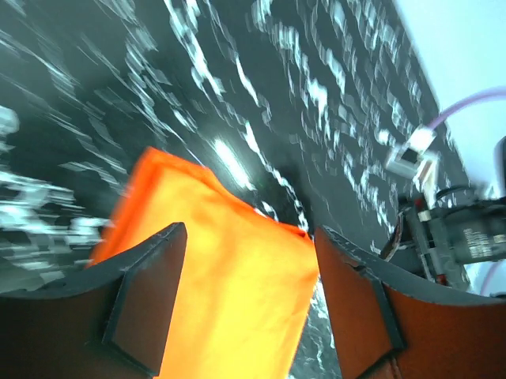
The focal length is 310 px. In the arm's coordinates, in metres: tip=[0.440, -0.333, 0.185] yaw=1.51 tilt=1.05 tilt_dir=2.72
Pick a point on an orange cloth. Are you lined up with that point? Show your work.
Orange cloth: at (250, 272)
Spot straight below the gripper: (158, 223)
Offset right in the picture ~ 0.088 m
Offset up in the picture ~ -0.050 m
Picture right, in the arm's axes = (cos(yaw), sin(yaw)) = (cos(1.51), sin(1.51)) = (0.061, 0.998)
Picture up, in the arm's axes = (-sin(yaw), cos(yaw)) = (-0.998, 0.061)
Move = offset right * picture right + offset up * picture up = 0.088 * (0.061, 0.998) + (-0.050) * (-0.998, 0.061) = (0.055, 0.085) m
New position = tip + move = (0.440, -0.333) + (0.055, 0.085) = (0.495, -0.248) m
Length of the move = sqrt(0.055**2 + 0.085**2) = 0.101 m
Lined up (within 0.02 m)? 0.101 >= 0.02, so no
